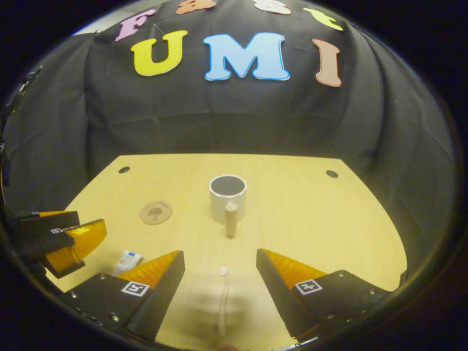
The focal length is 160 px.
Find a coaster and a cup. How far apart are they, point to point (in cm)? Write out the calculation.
Coaster: pixel (155, 212), depth ≈ 36.9 cm
Cup: pixel (227, 185), depth ≈ 36.7 cm
Gap across the image ≈ 20.1 cm
Depth gap = 36.9 − 36.7 = 0.2 cm
Total distance = √(gap across the image² + depth gap²) = √(20.1² + 0.2²) = 20.1 cm
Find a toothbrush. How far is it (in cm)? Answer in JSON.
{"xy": [223, 268], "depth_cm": 25.1}
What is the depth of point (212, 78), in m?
0.520
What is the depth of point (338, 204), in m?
0.370
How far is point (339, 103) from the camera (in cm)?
47.4
